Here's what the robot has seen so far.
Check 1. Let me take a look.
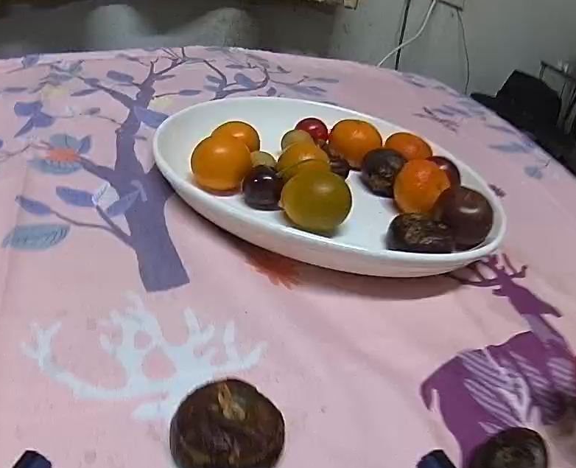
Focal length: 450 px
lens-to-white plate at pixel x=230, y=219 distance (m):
0.23
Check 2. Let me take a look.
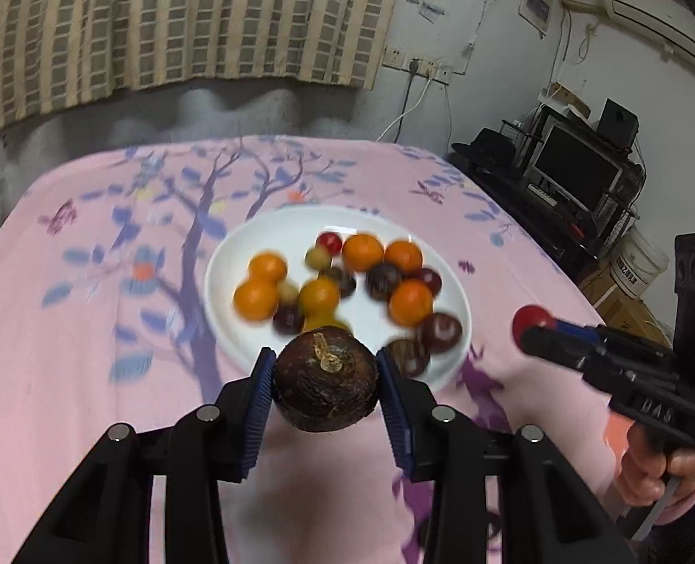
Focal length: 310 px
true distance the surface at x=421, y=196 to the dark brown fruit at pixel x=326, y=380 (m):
0.48
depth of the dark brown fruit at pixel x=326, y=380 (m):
0.10
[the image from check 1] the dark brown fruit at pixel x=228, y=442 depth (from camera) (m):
0.14
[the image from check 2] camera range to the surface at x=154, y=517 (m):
0.12
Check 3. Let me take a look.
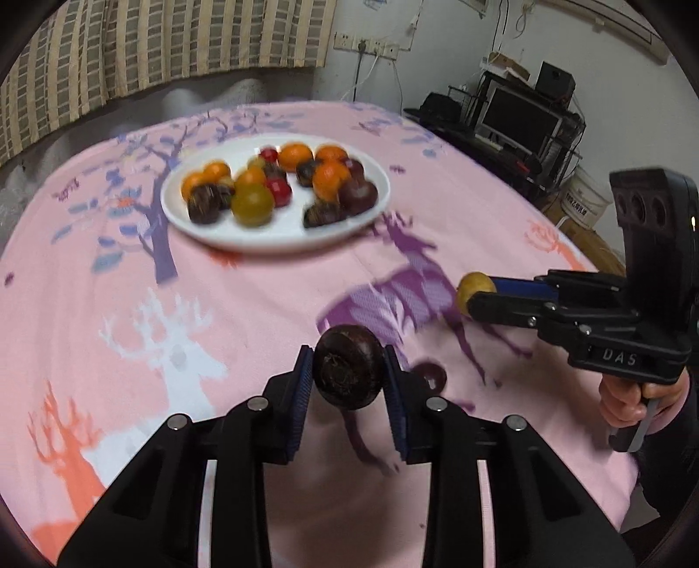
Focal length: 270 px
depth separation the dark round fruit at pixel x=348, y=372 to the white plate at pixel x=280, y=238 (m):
0.09
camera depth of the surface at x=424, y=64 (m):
0.98
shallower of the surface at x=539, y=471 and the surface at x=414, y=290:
surface at x=539, y=471
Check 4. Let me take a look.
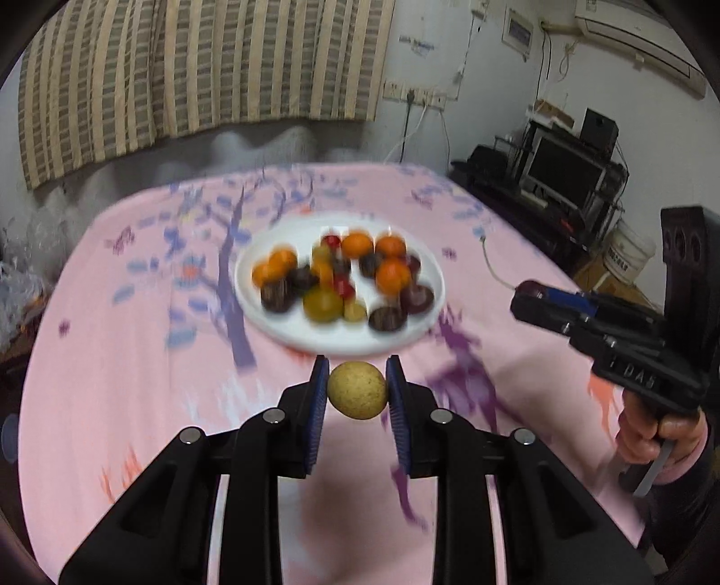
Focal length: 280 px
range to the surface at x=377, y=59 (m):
0.70
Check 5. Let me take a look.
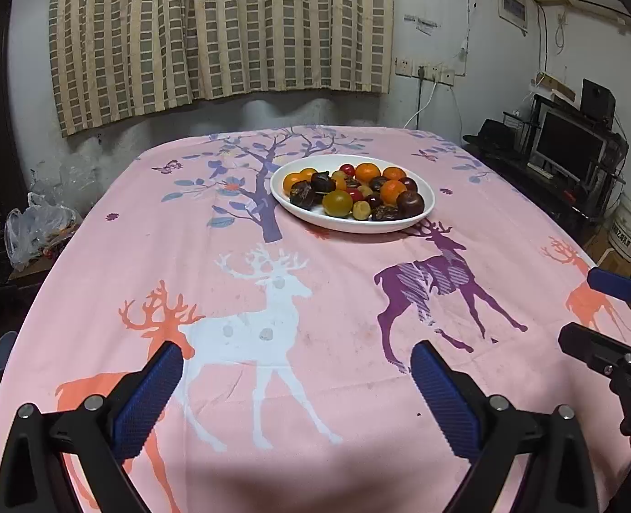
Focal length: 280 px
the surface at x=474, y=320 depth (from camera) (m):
0.26
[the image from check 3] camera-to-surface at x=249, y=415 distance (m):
0.07
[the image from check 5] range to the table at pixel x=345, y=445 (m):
0.17
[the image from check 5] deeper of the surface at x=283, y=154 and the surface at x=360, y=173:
surface at x=283, y=154
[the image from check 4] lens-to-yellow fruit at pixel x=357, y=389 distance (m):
0.10
